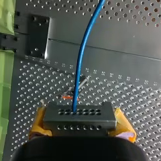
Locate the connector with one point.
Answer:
(80, 114)

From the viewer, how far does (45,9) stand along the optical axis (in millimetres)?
480

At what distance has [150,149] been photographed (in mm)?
496

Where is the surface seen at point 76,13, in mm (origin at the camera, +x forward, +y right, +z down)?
(467, -9, -153)

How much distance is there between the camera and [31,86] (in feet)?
1.730

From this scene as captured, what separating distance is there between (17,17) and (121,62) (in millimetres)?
274

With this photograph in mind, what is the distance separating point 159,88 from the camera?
1.521ft

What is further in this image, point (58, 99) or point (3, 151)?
point (3, 151)

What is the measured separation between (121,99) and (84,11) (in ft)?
0.730

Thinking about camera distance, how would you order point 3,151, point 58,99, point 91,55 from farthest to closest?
point 3,151, point 58,99, point 91,55

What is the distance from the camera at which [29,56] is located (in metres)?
0.510

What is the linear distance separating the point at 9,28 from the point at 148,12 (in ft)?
1.081

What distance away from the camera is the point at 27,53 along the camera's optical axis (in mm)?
509

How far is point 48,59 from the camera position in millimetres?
504

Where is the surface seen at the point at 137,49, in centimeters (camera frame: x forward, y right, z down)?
(45.7, 12.7, -6.8)

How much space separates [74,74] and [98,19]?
0.455 feet

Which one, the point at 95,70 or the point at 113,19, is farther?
the point at 95,70

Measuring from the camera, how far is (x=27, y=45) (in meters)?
0.505
